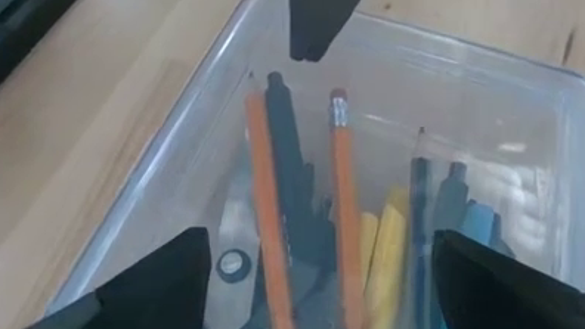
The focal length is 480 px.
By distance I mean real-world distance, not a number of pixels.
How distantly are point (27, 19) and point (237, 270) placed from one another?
0.137 m

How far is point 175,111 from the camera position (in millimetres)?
173

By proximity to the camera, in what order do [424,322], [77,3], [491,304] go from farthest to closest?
1. [77,3]
2. [424,322]
3. [491,304]

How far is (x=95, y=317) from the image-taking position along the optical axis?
6.4 centimetres

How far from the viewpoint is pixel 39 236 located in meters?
0.145

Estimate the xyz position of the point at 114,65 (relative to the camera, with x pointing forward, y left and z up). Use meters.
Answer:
(0.180, 0.067, 0.037)

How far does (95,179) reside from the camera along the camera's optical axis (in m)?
0.156

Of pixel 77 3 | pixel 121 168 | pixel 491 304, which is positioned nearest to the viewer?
pixel 491 304

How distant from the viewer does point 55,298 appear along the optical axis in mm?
137

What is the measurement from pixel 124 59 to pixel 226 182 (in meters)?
0.066

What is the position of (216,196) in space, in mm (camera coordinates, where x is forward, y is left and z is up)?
(157, 25, -11)

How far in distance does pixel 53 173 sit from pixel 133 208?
0.030 m

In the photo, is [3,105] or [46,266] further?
[3,105]

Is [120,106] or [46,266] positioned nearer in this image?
[46,266]

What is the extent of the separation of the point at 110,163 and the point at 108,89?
0.031 m

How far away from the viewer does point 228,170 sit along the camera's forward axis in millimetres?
163

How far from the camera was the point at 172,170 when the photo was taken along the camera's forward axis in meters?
0.162

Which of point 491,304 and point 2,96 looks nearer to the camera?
point 491,304

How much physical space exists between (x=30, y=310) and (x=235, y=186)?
0.233 feet

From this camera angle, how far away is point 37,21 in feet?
0.635

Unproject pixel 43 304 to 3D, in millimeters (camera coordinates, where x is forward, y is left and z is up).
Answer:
(135, 72, -41)

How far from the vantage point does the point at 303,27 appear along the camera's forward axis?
14.5cm

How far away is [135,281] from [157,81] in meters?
0.116
